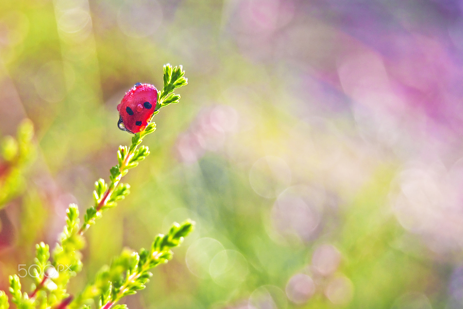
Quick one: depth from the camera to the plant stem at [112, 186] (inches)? Around 1.7 inches
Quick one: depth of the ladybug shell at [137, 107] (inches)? Around 2.1 inches
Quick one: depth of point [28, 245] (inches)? Around 3.1 inches
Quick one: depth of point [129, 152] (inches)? Around 1.7 inches
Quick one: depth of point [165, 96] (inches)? Around 1.7 inches
